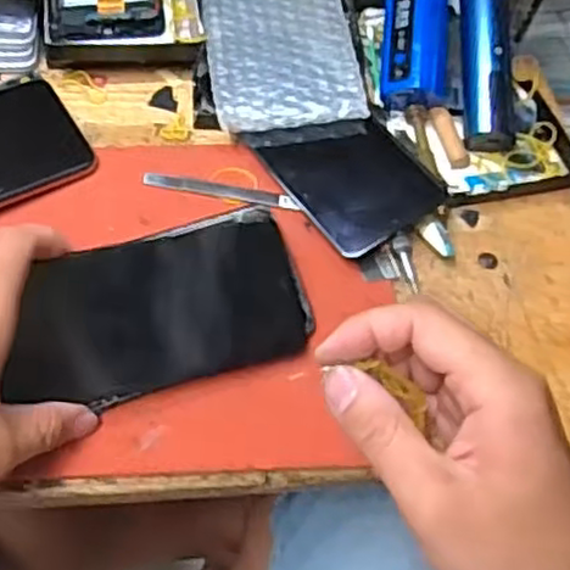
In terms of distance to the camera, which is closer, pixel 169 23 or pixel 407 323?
pixel 407 323

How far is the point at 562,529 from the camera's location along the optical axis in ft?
0.985

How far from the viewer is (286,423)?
1.340ft

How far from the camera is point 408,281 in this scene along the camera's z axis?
46.1 cm

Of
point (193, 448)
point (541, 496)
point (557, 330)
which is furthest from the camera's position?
point (557, 330)

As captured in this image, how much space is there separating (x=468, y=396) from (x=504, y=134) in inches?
9.38

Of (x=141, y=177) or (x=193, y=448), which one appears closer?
(x=193, y=448)

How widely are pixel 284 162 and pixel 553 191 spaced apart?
0.544ft

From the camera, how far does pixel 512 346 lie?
45.4 centimetres

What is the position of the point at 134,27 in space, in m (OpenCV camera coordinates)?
(-0.094, -0.163, 0.484)

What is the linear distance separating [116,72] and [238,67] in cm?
8.4

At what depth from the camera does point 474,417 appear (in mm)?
312

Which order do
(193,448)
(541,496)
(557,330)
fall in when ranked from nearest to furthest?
(541,496) → (193,448) → (557,330)

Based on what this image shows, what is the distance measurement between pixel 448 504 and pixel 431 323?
0.066m

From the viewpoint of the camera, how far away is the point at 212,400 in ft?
1.338

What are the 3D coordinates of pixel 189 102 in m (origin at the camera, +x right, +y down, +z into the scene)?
(-0.062, -0.117, 0.502)

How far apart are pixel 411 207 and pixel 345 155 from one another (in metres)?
0.049

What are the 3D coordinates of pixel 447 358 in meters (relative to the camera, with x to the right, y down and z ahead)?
(0.060, 0.027, 0.317)

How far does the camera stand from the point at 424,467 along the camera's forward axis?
30.6 cm

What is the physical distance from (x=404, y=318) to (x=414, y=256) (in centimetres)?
15.6

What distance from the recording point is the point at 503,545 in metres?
0.298

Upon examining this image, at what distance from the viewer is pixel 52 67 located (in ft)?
1.653
